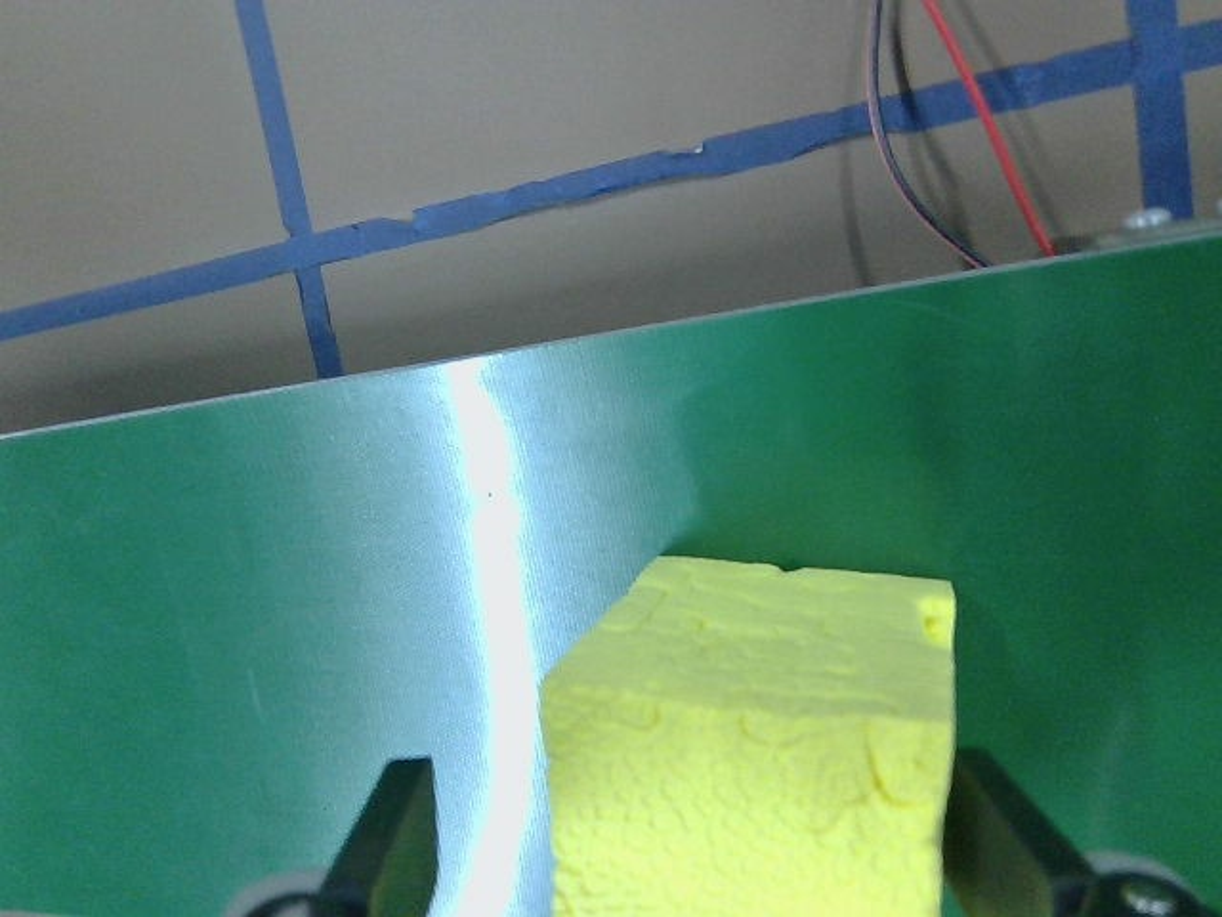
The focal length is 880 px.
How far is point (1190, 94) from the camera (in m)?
0.199
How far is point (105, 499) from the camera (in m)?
0.234
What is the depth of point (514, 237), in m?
0.256
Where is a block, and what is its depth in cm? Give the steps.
Position in the image: (753, 746)
Edges: (543, 737), (953, 737)
Span in the image = 953 - 543 = 410 px
True span: about 6.0 cm
Depth = focal length * true span / span in the image = 880 * 6.0 / 410 = 12.9 cm
